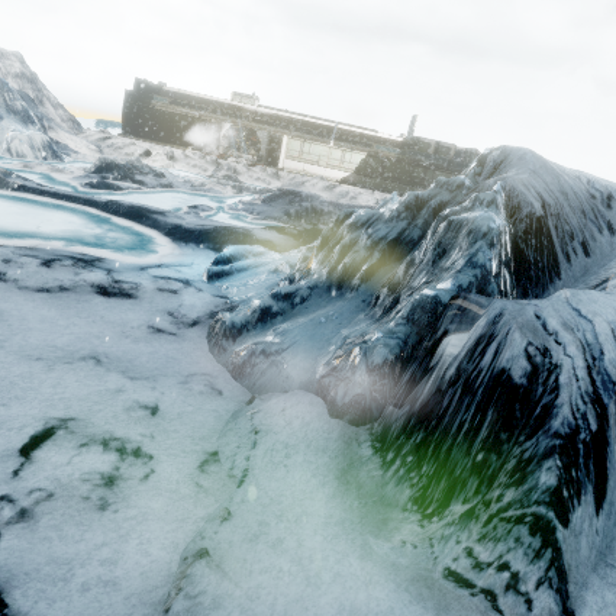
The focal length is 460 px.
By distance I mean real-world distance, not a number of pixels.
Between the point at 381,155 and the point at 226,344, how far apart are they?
113ft

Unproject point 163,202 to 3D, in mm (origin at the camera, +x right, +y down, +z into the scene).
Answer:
(-7655, -5614, 24607)

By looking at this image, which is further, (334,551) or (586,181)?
(586,181)

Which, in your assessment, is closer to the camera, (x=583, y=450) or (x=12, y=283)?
(x=583, y=450)

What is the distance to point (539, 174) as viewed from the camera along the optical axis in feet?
31.4

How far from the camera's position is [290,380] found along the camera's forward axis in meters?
8.00

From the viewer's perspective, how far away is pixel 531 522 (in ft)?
13.2

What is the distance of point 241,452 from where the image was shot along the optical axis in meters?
6.62

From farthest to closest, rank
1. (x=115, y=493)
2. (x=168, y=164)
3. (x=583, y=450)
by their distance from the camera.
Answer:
1. (x=168, y=164)
2. (x=115, y=493)
3. (x=583, y=450)

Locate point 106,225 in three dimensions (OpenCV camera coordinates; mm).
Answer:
(-7790, -3211, 18036)

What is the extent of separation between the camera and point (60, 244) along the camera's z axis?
48.0ft

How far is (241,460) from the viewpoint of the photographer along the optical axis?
21.3 feet

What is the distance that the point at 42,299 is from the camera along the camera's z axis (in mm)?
10301

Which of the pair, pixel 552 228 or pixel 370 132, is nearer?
pixel 552 228

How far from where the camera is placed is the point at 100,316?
33.1ft

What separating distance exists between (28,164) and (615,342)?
2753 cm

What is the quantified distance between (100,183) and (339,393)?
20.6m

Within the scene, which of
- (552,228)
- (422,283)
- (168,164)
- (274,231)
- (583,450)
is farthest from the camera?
(168,164)

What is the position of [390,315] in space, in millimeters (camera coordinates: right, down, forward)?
(1306, 109, 7298)

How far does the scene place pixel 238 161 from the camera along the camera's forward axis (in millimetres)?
39072

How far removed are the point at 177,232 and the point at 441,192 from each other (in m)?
11.1

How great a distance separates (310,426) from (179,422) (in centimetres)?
206

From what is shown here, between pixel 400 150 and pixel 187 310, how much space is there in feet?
112
